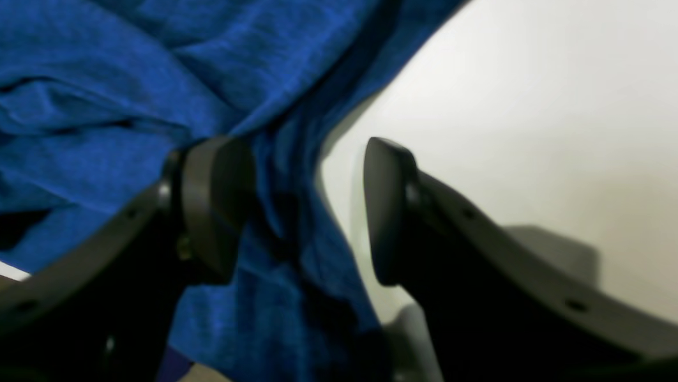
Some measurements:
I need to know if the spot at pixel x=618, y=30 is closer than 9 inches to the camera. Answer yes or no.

Yes

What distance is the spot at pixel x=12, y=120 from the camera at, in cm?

The camera is 15.4 centimeters from the spot at pixel x=12, y=120.

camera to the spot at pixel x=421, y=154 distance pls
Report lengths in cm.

11.8 centimeters, roughly.

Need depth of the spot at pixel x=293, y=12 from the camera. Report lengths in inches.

Estimated at 4.6 inches.

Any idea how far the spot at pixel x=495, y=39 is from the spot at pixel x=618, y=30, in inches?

They're about 1.2 inches apart.

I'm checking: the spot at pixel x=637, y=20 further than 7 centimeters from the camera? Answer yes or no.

Yes

